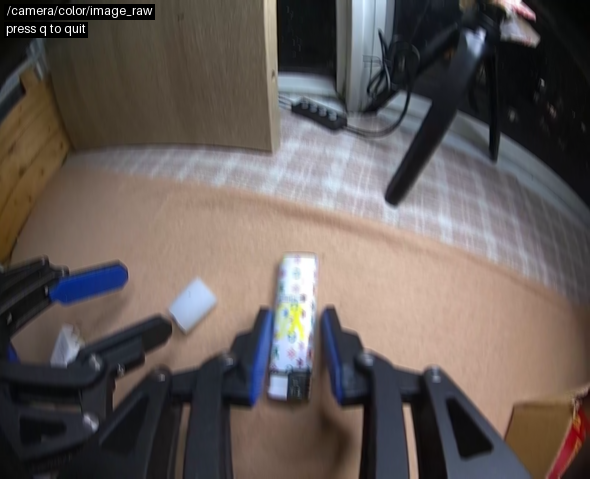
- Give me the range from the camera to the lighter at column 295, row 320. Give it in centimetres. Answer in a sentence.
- The depth is 11.6 cm.
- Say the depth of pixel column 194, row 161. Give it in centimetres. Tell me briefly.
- Maybe 20.4 cm.
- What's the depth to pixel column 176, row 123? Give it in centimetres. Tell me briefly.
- Depth: 19.3 cm.
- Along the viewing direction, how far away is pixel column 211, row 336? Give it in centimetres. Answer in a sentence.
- It's about 12.6 cm away.
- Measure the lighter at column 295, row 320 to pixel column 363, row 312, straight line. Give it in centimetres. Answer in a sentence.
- The distance is about 4.1 cm.
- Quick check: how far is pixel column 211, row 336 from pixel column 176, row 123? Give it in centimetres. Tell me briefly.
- About 22.1 cm apart.
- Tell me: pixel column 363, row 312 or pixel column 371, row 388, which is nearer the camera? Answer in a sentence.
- Pixel column 371, row 388 is nearer the lens.
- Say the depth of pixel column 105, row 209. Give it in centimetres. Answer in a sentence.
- Pixel column 105, row 209 sits about 18.9 cm away.
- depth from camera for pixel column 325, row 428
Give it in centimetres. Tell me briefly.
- About 9.9 cm.
